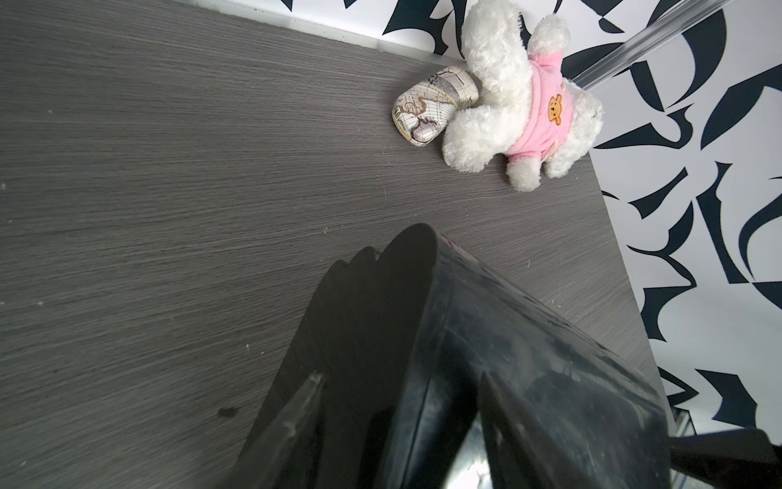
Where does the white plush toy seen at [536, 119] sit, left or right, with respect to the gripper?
right
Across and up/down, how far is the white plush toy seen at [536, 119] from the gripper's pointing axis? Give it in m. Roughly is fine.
0.19 meters right, then 0.05 meters up
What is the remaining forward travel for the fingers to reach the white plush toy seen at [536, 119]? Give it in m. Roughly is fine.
0.35 meters
